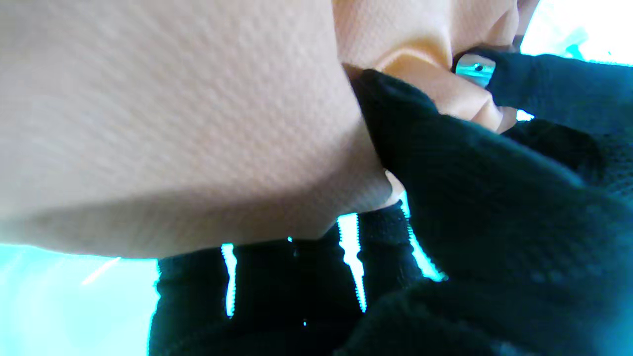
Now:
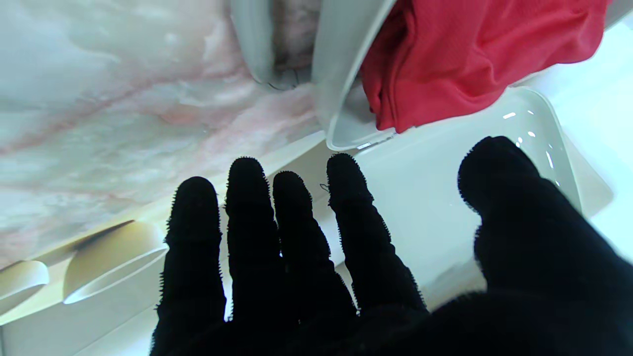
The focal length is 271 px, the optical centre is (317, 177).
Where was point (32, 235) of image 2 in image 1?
out of view
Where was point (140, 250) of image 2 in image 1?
out of view
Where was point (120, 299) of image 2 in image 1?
out of view
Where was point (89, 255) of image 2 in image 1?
out of view
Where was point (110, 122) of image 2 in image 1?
out of view
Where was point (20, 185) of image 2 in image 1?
out of view
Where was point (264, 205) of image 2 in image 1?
on the gripper
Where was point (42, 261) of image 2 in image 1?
out of view
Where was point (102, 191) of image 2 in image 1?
out of view
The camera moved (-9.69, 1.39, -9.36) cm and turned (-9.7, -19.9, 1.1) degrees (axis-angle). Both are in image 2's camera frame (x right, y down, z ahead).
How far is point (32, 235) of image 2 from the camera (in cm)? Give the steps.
Same point in image 1: out of view, so can't triangulate
Depth by eye ~ 28.5 cm
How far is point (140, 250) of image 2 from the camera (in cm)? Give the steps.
Same point in image 1: out of view, so can't triangulate
Depth by eye ~ 33.0 cm
